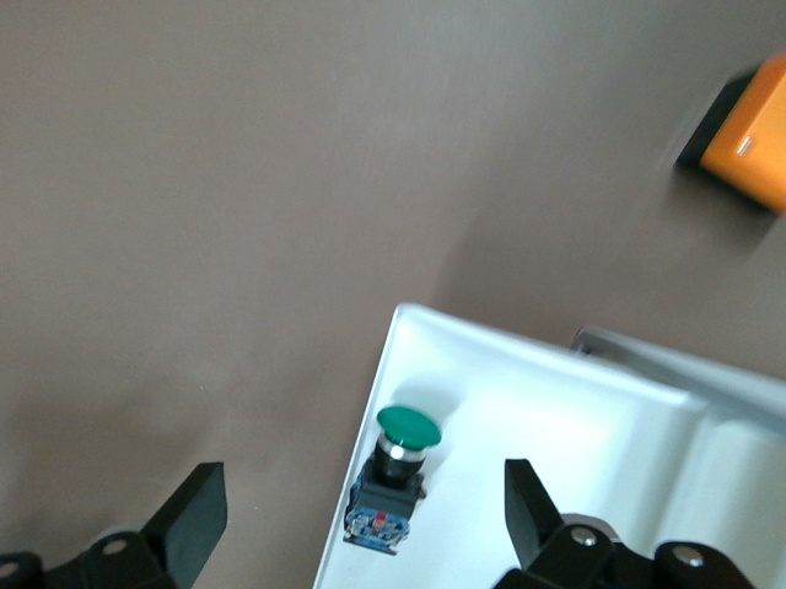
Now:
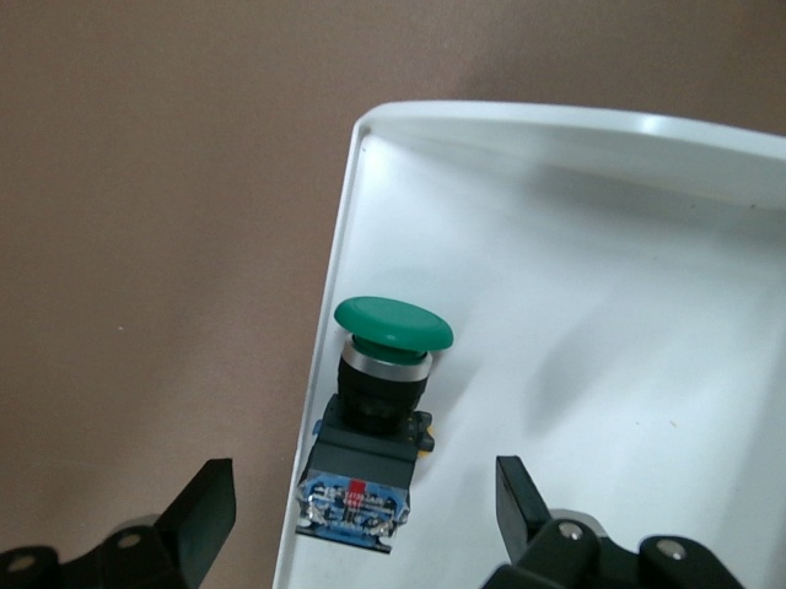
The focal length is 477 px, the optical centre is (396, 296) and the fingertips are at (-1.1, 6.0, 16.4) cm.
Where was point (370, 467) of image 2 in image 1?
[389, 505]
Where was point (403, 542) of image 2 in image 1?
[404, 549]
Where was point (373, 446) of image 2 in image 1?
[392, 493]
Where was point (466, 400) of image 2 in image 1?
[444, 468]
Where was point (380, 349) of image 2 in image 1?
[400, 441]
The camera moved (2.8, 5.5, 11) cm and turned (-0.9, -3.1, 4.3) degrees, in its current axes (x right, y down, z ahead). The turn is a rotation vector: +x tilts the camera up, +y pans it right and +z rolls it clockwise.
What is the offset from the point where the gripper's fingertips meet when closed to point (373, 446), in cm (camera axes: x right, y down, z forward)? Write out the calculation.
Match in image 1: (392, 493)
Lens distortion: small
With the camera's turn undone = (392, 493) rotated by (0.9, 3.1, -4.3) degrees = (432, 483)
Shift in x = 432 − 373 = 59 px
Pixels from centre = 432 − 396 = 36 px
Depth = (focal length × move right − pixels from centre × move ahead) ÷ shift = (477 × 2.8 − 36 × 11) ÷ 59 = (1335.6 − 396) ÷ 59 = 939.6 ÷ 59 = 15.9 cm
Right of the camera = (x − centre x) × depth ÷ focal length = (373 − 396) × 15.9 ÷ 477 = -0.8 cm
Down from the camera = (y − centre y) × depth ÷ focal length = (446 − 296) × 15.9 ÷ 477 = 5.0 cm
Offset = (right, down, depth) − fingertips = (-0.8, 5.0, 15.9) − (-1.1, 6.0, 16.4) = (0.3, -1.0, -0.5) cm
Is that point where the fingertips would close? yes
